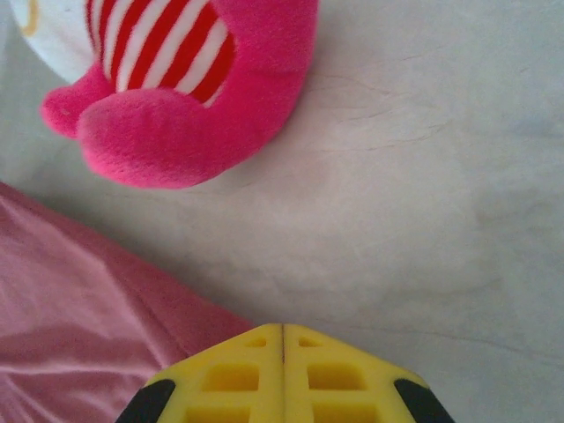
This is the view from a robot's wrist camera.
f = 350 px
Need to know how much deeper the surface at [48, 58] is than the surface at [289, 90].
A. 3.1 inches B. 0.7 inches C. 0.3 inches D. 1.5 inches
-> D
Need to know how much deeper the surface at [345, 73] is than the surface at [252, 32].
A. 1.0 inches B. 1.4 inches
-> B
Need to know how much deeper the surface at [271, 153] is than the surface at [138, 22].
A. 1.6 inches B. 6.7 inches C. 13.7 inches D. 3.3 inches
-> A
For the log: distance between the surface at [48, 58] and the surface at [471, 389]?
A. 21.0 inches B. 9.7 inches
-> B
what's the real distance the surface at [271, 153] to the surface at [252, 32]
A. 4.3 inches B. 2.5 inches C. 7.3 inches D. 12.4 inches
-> B
